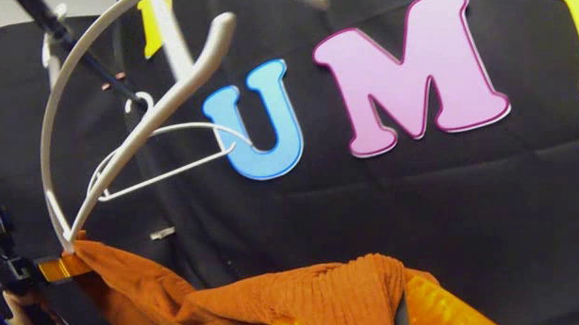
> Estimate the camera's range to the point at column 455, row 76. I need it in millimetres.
about 459 mm
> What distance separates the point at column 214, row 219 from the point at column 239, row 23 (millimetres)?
about 719 mm
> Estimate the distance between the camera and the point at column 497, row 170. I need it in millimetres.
about 467 mm
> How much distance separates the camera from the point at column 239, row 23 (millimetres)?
about 713 mm
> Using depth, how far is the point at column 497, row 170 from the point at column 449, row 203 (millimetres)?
about 128 mm
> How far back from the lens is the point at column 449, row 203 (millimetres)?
about 547 mm
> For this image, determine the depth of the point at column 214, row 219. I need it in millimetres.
about 1037 mm
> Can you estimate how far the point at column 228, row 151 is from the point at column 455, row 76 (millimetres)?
about 616 mm
